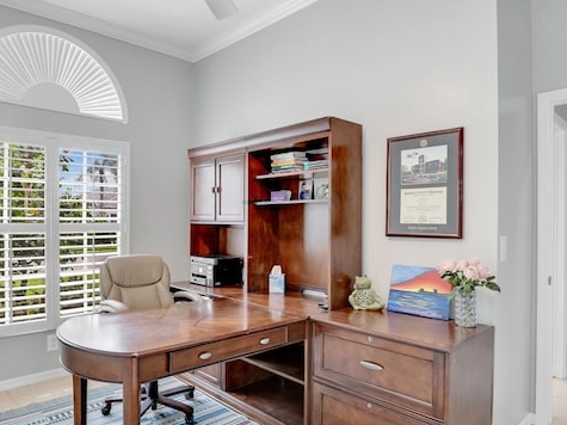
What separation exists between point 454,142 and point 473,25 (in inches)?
25.8

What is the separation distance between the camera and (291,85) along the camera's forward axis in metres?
3.42

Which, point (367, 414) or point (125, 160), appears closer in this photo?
point (367, 414)

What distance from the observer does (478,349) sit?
7.02ft

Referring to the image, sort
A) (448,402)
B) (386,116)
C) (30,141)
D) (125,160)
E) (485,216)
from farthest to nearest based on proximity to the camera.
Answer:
(125,160) > (30,141) > (386,116) > (485,216) > (448,402)

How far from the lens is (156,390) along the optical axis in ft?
9.17

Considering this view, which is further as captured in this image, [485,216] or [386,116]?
[386,116]

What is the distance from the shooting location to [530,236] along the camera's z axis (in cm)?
278

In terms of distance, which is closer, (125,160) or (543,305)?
(543,305)

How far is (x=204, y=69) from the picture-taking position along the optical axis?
4.31m

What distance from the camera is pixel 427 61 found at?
2.61 meters

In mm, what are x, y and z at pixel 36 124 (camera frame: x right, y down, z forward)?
(-2035, -721, 3332)

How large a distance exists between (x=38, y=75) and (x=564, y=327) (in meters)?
4.91

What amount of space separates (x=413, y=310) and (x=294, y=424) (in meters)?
1.03

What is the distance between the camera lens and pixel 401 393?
2.05 m

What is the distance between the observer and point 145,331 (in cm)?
208

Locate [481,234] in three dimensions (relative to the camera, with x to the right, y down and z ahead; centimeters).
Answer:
(109, 12, 236)

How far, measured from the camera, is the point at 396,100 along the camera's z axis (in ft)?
8.97

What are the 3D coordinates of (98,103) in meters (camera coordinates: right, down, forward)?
(-1.69, -1.00, 3.74)

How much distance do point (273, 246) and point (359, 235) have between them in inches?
31.8

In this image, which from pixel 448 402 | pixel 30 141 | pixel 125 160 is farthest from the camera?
pixel 125 160

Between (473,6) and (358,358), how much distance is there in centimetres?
206

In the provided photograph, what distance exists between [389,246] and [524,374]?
1.21 meters
